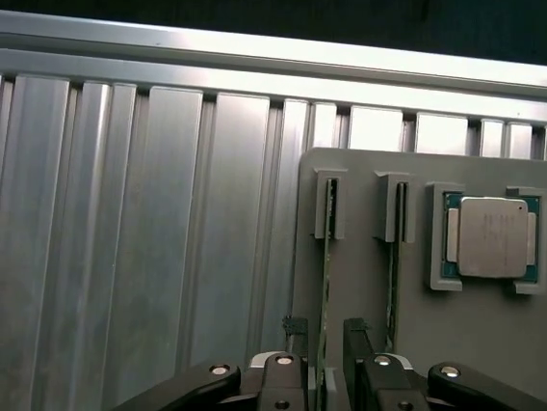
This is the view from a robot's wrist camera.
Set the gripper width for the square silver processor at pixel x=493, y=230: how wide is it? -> Close to 3.7 centimeters.
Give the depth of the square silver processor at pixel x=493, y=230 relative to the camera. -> It's about 20.3 centimeters away.
